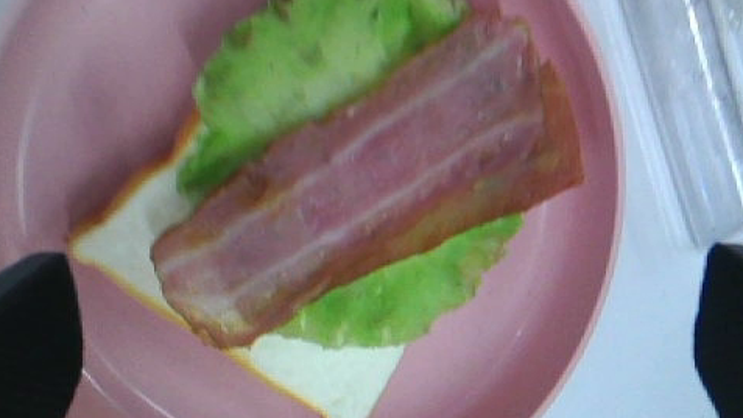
In a y-up frame laid over the photo, is the y component of the offset vector from the lettuce at pixel 320,47 toward the sandwich at pixel 365,153 negative or positive?
negative
Which side of the image is free of the plate at pixel 95,63, left or right?
right
With a gradient filter shading the upper part of the frame, which of the lettuce at pixel 320,47 or the sandwich at pixel 365,153 receives heavier shading?
the lettuce
